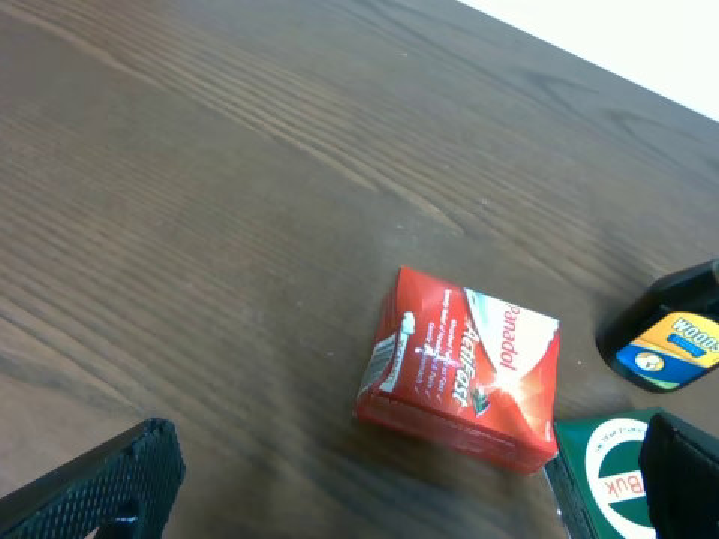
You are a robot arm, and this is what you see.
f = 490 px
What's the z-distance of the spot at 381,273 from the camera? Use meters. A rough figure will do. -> 0.27 meters
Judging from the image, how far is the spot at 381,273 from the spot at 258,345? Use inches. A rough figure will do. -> 3 inches
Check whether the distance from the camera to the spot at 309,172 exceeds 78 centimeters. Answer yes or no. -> no
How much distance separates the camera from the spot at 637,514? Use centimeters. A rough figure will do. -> 8 centimeters
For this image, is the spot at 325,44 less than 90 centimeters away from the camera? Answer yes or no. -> yes
